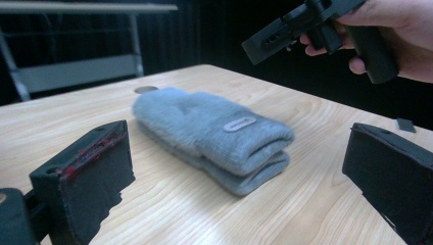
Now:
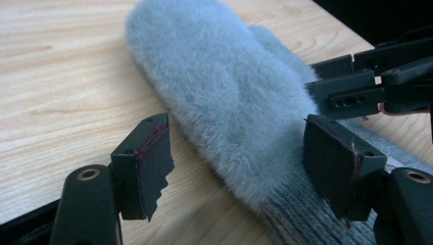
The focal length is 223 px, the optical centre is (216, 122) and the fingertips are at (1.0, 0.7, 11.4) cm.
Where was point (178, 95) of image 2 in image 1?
[156, 124]
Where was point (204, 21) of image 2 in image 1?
[165, 95]
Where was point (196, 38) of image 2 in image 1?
[161, 101]
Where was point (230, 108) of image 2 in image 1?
[179, 119]
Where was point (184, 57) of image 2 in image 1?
[157, 109]
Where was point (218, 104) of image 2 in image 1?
[174, 120]
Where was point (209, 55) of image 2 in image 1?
[168, 104]
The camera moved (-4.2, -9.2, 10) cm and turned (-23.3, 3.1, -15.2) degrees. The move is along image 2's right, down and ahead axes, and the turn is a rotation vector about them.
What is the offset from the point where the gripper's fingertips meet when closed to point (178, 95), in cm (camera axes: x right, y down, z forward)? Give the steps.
Same point in image 1: (156, 124)
Lens distortion: small
With the camera's turn undone = (156, 124) rotated by (23.3, -3.1, 15.2) degrees = (151, 8)
Parallax in y = 8 - 95 = -87 px
Pixels from centre = 8 - 122 = -114 px
Depth = (focal length × move down - pixels from centre × move ahead) / parallax = (223 × (-9.2) - (-114) × 10) / (-87) = (-2051.6 - (-1140)) / (-87) = -911.6 / (-87) = 10.5 cm
Right of the camera = (x - centre x) × depth / focal length = (178 - 216) × 10.5 / 223 = -1.8 cm
Down from the camera = (y - centre y) × depth / focal length = (95 - 122) × 10.5 / 223 = -1.3 cm
Offset = (right, down, depth) - fingertips = (-1.8, -1.3, 10.5) - (1.0, 0.7, 11.4) = (-2.8, -2.0, -0.9) cm
Would closing now pinch that exact spot? no
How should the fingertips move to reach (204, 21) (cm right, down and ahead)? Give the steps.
Same point in image 1: (165, 95)
Lens distortion: small
With the camera's turn undone = (165, 95) rotated by (23.3, -3.1, 15.2) degrees = (167, -26)
Parallax in y = -26 - 21 = -47 px
Pixels from centre = -26 - 122 = -148 px
Depth = (focal length × move down - pixels from centre × move ahead) / parallax = (223 × (-9.2) - (-148) × 10) / (-47) = (-2051.6 - (-1480)) / (-47) = -571.6 / (-47) = 12.2 cm
Right of the camera = (x - centre x) × depth / focal length = (204 - 216) × 12.2 / 223 = -0.7 cm
Down from the camera = (y - centre y) × depth / focal length = (21 - 122) × 12.2 / 223 = -5.5 cm
Offset = (right, down, depth) - fingertips = (-0.7, -5.5, 12.2) - (1.0, 0.7, 11.4) = (-1.7, -6.2, 0.8) cm
Would closing now pinch that exact spot? no
